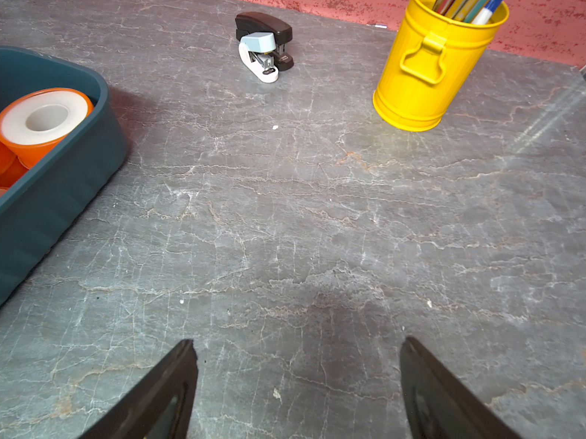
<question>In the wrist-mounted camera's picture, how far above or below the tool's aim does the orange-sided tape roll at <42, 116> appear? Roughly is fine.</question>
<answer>Up by 2 inches.</answer>
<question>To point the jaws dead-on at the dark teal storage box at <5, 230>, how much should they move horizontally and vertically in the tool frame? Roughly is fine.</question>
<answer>Left by 8 inches / up by 0 inches.</answer>
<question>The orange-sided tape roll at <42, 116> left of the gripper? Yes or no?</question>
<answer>Yes.</answer>
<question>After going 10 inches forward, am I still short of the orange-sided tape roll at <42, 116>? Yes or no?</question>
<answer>No.</answer>
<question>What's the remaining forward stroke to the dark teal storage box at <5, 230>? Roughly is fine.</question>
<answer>About 3 inches.</answer>
